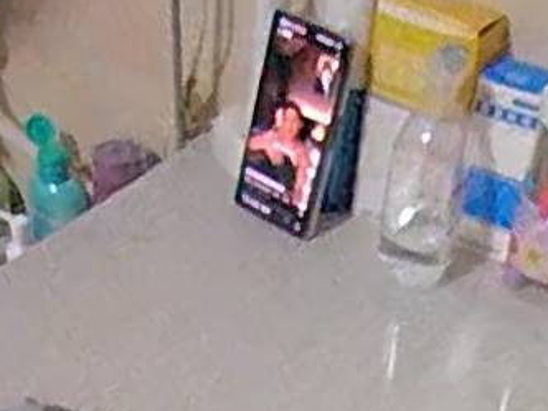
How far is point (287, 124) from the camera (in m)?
0.768
